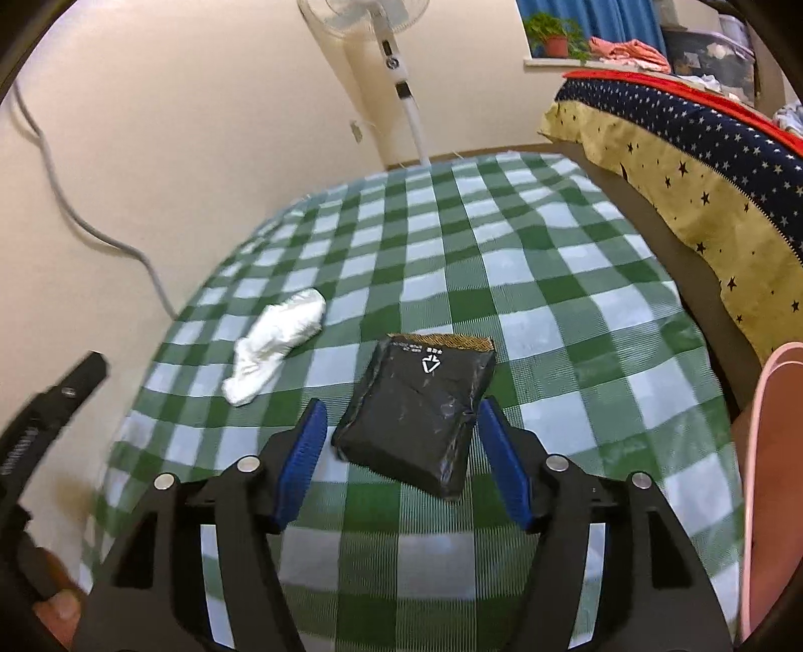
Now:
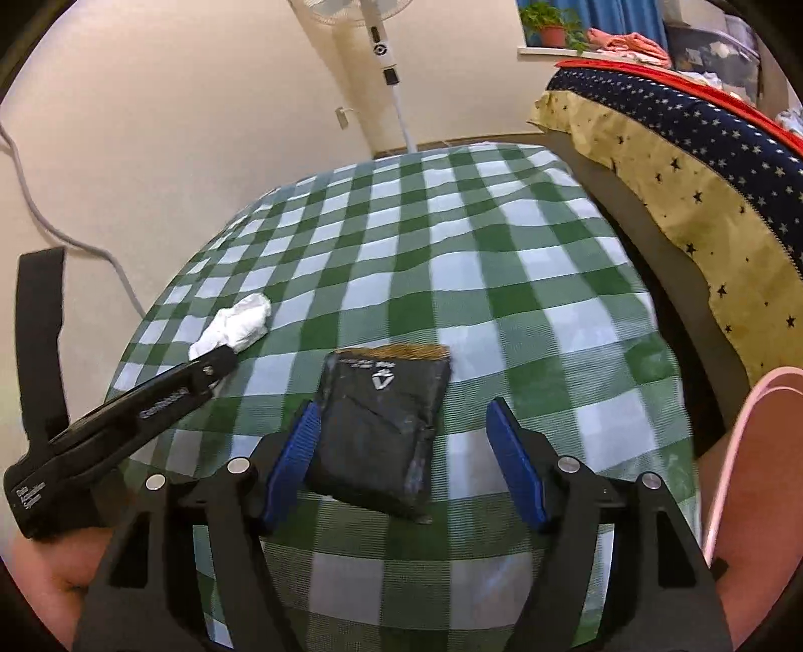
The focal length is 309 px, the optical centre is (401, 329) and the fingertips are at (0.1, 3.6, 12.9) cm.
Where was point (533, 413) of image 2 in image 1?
[593, 382]
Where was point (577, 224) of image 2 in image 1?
[605, 225]
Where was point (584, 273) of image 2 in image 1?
[618, 265]
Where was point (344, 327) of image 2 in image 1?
[403, 318]
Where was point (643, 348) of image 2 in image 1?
[675, 325]
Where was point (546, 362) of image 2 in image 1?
[599, 339]
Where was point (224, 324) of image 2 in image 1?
[277, 320]
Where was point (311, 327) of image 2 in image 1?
[370, 321]
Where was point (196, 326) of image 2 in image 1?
[238, 324]
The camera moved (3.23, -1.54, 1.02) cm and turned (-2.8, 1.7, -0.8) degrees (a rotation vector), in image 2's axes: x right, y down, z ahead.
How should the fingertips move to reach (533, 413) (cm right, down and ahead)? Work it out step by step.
Match in image 1: (593, 382)
Lens distortion: too large to triangulate
Estimated depth ≈ 12.2 cm
Right of the camera ≈ 5.7 cm
Down from the camera ≈ 3.6 cm
Offset = (right, down, depth) - fingertips = (5.7, 3.6, 12.2) - (0.1, 3.6, 12.9) = (5.6, 0.0, -0.7) cm
Between the fingers? no
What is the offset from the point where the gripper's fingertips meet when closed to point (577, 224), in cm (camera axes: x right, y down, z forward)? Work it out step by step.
Match in image 1: (605, 225)
Lens distortion: too large to triangulate
Estimated depth ≈ 19.0 cm
Right of the camera ≈ 12.9 cm
Down from the camera ≈ -7.7 cm
Offset = (right, down, depth) - fingertips = (12.9, -7.7, 19.0) - (0.1, 3.6, 12.9) = (12.8, -11.3, 6.1) cm
Between the fingers? no
